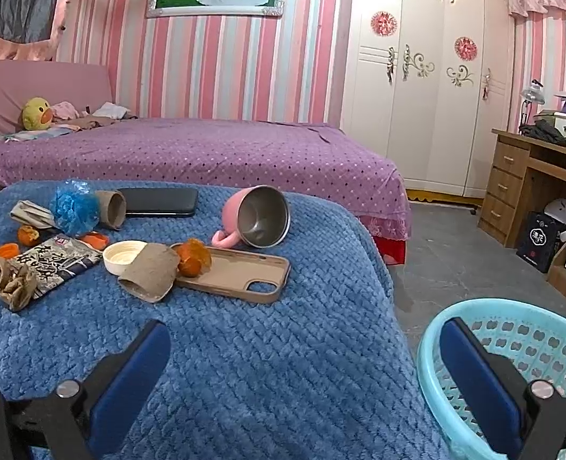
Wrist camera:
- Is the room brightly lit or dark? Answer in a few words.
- brightly lit
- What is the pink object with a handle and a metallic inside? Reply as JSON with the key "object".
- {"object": "mug"}
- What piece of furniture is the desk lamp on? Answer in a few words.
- the wooden desk
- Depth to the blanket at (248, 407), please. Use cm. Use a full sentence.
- From the lens, the blanket at (248, 407) is about 19.8 cm away.
